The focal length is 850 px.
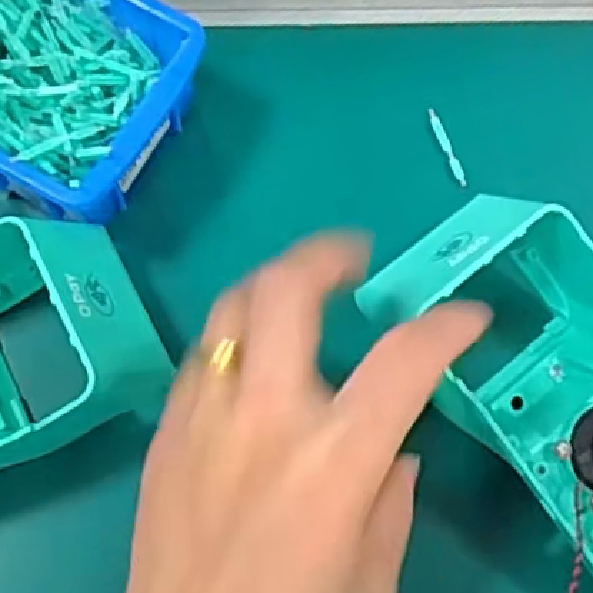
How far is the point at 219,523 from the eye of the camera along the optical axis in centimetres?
23.9

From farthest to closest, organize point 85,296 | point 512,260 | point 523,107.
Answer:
point 523,107
point 512,260
point 85,296

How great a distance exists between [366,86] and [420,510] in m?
0.198

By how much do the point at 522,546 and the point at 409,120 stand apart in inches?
7.65

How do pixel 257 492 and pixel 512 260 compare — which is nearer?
pixel 257 492

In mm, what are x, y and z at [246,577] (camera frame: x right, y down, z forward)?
(-14, 76, 231)

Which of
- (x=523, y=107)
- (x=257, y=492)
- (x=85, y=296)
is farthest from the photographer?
(x=523, y=107)

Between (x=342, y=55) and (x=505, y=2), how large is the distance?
0.090 m

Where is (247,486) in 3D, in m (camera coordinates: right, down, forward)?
(-0.014, 0.053, 0.237)

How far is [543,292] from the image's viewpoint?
0.365m

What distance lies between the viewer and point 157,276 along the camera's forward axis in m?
0.362

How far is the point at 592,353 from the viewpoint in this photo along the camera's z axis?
1.152 ft

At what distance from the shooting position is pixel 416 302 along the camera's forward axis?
319mm

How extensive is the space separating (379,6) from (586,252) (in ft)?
0.555

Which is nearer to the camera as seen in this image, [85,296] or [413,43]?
[85,296]

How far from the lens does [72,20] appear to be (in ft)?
1.160

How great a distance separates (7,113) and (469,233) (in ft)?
0.607

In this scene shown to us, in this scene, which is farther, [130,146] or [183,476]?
[130,146]

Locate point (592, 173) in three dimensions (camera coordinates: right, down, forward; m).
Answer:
(0.134, -0.056, 0.391)

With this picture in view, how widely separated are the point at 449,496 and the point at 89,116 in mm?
207

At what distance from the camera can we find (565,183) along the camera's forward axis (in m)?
0.389

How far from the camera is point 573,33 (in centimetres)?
42.2

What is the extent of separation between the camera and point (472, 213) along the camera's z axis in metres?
0.348
